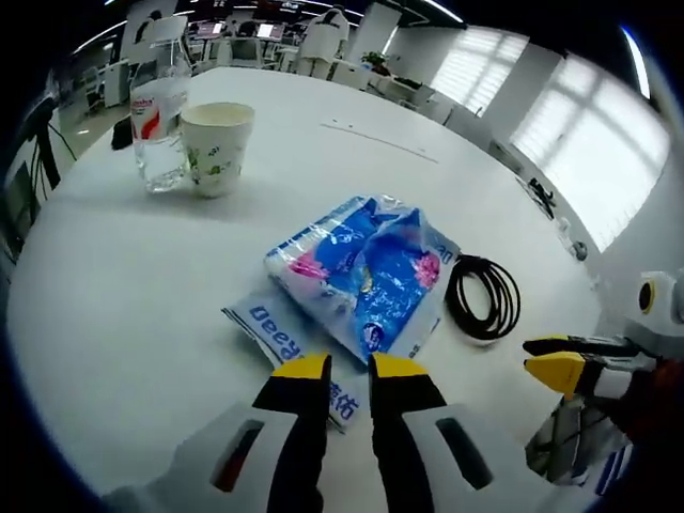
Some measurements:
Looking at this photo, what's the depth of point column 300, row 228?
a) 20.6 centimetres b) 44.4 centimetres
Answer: a
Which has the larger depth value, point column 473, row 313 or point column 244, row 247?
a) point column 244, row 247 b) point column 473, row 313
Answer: b
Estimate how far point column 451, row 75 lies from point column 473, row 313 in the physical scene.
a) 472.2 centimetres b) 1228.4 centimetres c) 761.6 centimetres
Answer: a
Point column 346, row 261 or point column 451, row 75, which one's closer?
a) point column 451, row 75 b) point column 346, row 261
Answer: b
